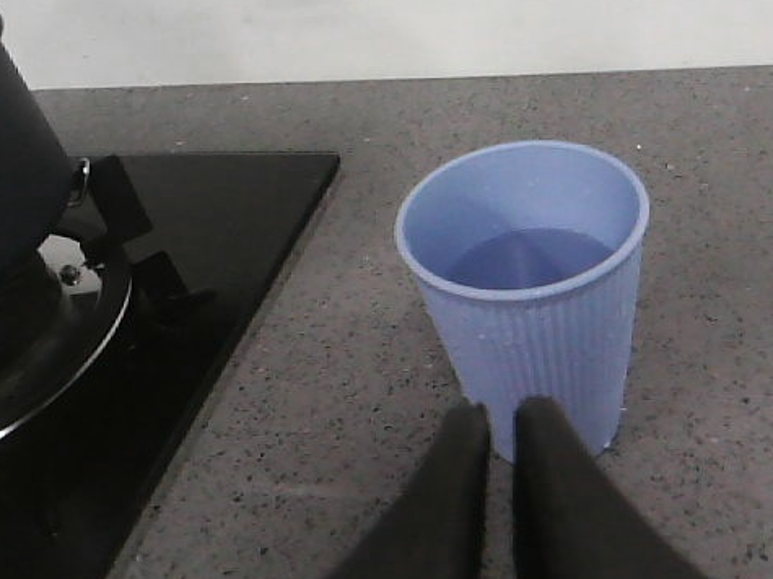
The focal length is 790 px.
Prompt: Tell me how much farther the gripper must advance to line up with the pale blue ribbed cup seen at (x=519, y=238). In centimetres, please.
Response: Approx. 18.9 cm

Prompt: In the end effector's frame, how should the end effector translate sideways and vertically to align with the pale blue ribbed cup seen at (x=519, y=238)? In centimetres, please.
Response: 0.8 cm right, 3.4 cm down

